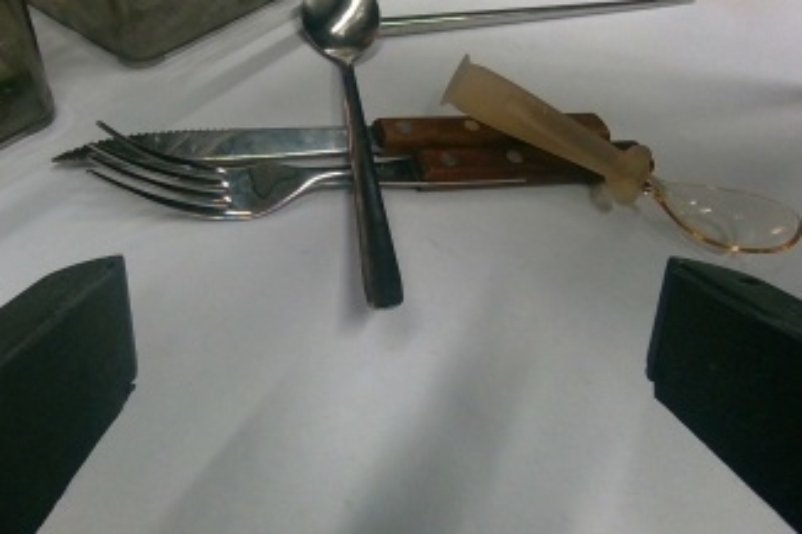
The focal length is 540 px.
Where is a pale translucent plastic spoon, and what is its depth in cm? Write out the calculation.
Pixel: (739, 220)
Endpoints: (449, 87), (791, 245)
Span in the image = √((791 - 449)² + (245 - 87)²) = 377 px
Physical span ≈ 12.6 cm
Distance from the camera = focal length · physical span / span in the image = 540 · 12.6 / 377 = 18.0 cm
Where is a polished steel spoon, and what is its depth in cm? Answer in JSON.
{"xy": [340, 3], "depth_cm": 24.3}
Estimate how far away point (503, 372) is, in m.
0.149
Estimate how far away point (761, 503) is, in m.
0.136
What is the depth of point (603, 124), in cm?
21.5
